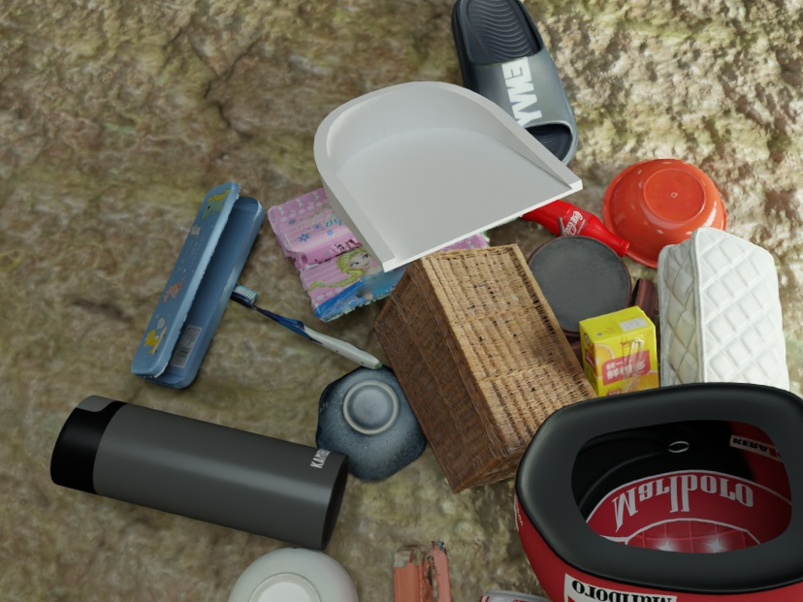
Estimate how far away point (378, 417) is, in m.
0.79
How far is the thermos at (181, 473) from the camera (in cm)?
77.7
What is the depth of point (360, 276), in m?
0.86
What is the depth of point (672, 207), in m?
0.89
